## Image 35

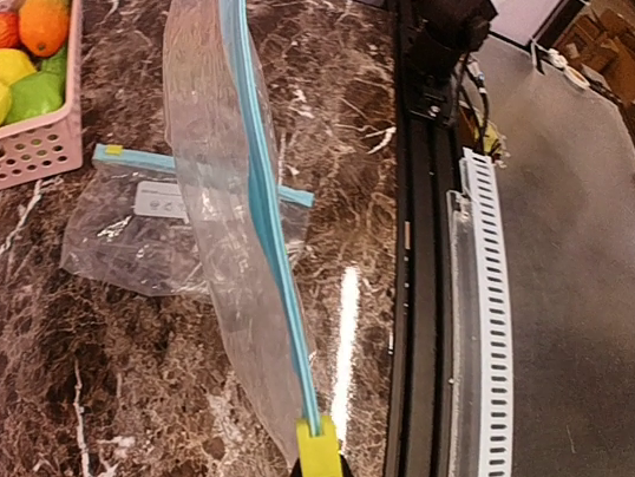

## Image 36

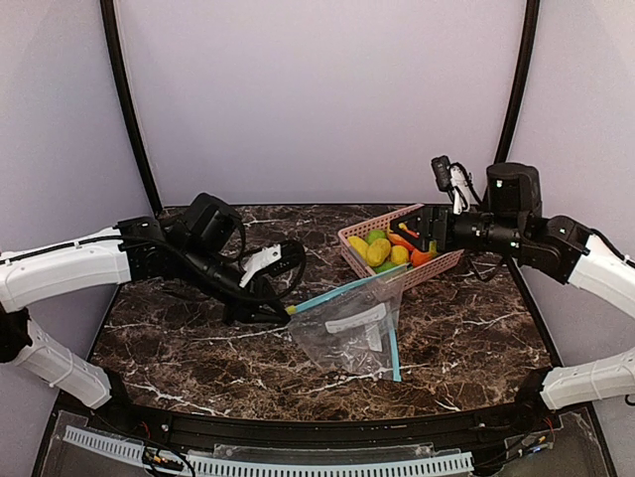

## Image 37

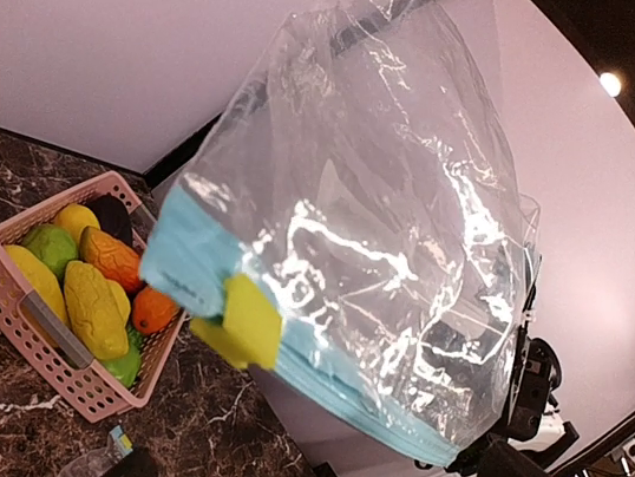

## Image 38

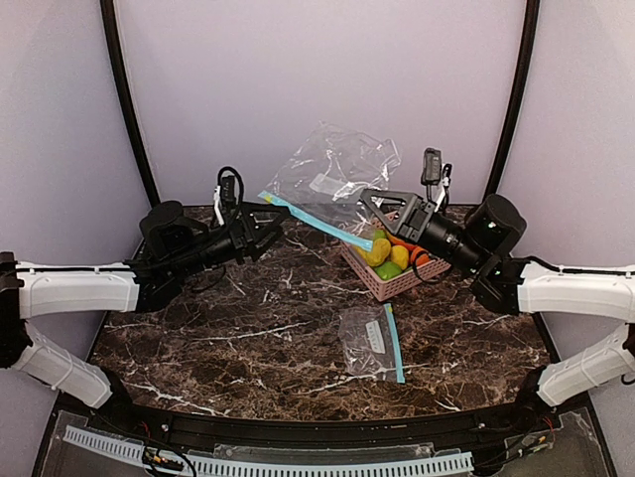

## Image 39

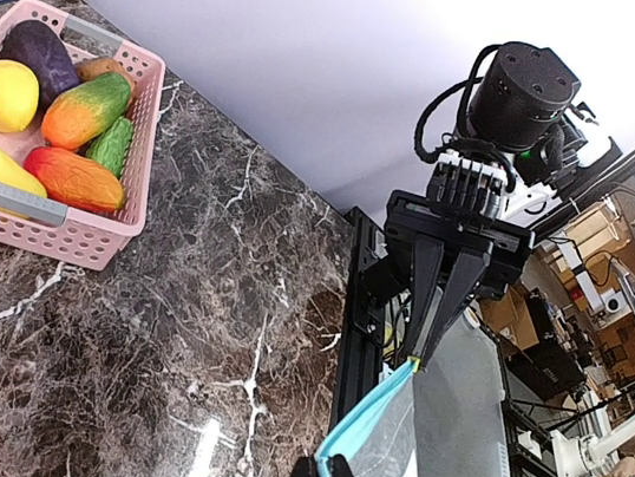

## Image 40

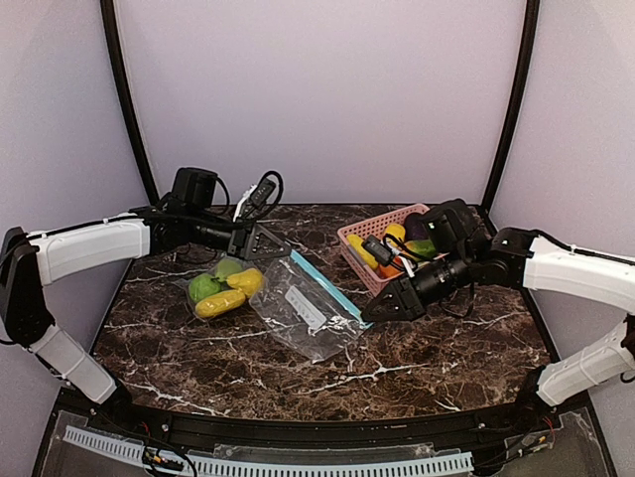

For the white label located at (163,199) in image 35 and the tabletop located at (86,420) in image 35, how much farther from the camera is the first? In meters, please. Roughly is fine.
about 0.06 metres
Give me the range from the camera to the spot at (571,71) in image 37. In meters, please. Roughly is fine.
about 0.70 metres
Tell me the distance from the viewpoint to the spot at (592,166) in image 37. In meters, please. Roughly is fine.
about 0.68 metres
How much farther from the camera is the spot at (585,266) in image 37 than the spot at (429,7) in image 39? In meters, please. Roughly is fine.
0.10 metres
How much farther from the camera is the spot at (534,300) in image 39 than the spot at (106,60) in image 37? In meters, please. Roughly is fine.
2.91 metres
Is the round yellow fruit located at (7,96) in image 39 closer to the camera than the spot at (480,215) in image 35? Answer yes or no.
yes
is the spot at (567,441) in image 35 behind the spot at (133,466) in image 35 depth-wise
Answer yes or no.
yes
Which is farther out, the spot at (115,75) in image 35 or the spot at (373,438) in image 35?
the spot at (115,75) in image 35
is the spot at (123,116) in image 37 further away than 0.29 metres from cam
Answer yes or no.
yes
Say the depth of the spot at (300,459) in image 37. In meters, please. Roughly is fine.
about 0.67 metres
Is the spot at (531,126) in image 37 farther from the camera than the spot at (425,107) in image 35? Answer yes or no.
yes
